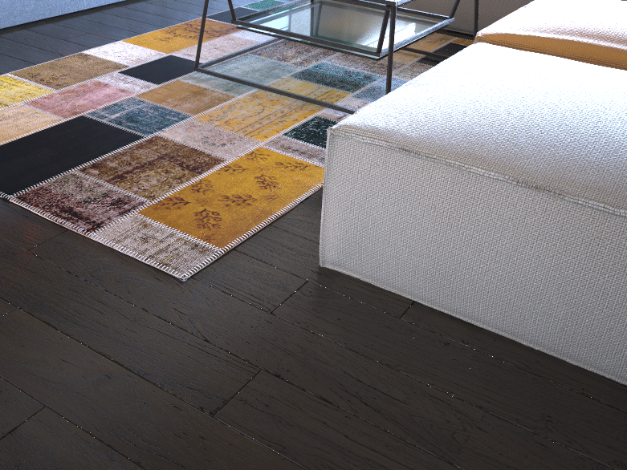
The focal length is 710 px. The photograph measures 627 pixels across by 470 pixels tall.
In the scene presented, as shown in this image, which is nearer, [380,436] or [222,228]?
[380,436]

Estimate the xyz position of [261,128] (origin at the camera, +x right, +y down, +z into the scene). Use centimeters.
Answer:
(-17, -35, 231)

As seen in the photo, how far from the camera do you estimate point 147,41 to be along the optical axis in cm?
308

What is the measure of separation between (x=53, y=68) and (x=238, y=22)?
74 cm

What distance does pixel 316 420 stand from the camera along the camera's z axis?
1.24 m

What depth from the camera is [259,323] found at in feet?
4.79

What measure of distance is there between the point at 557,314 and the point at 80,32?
258cm

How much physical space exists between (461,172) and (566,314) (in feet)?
1.08

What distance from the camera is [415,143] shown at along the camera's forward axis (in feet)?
4.67

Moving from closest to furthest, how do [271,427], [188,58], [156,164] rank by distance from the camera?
[271,427], [156,164], [188,58]

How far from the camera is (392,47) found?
2.29 metres

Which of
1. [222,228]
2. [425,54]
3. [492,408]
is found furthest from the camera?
[425,54]

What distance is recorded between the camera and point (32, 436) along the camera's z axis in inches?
45.8

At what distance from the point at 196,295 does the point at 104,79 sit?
141cm

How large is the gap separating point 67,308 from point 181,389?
1.14 feet

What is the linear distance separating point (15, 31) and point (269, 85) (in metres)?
1.29

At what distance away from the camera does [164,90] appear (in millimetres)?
2564

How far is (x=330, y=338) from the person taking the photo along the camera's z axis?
1436 millimetres

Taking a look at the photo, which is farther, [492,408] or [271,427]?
[492,408]

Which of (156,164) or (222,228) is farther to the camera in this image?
(156,164)

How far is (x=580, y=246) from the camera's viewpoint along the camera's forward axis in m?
1.29

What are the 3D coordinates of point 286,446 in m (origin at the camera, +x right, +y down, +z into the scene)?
(-0.05, 0.35, 1.19)

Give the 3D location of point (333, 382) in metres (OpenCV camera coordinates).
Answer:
(0.04, 0.27, 1.33)
